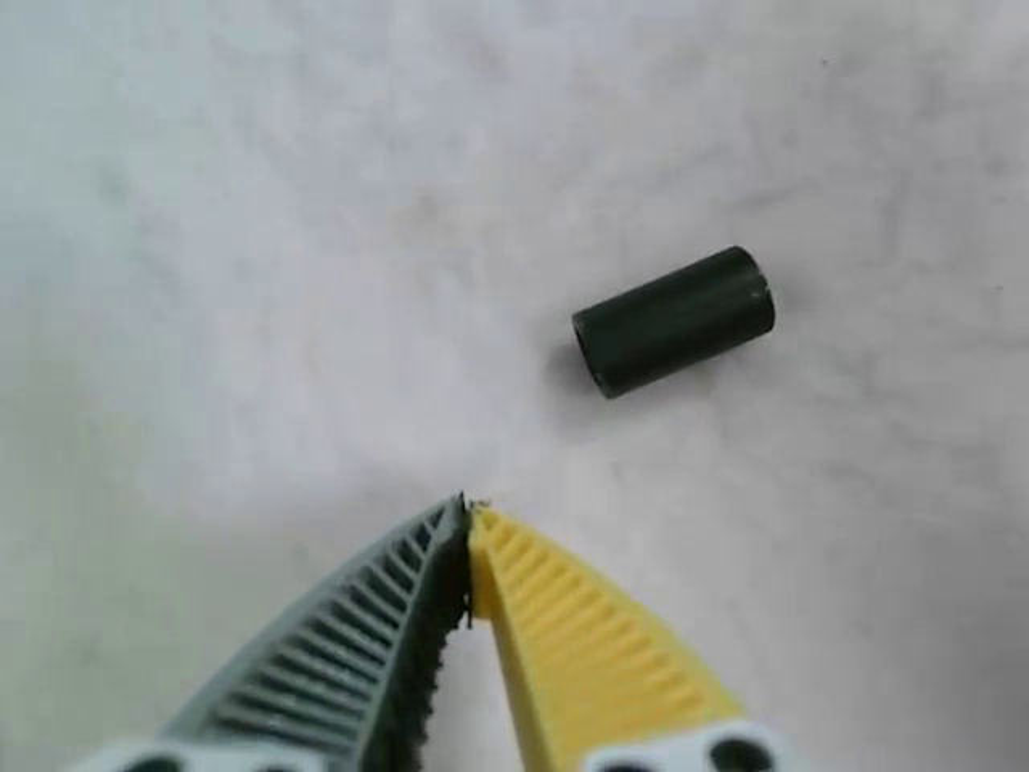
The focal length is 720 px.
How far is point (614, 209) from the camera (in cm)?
15.3
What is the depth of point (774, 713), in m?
0.131
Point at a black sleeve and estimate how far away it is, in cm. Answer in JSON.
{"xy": [676, 320], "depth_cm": 13.3}
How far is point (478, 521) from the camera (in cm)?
11.8
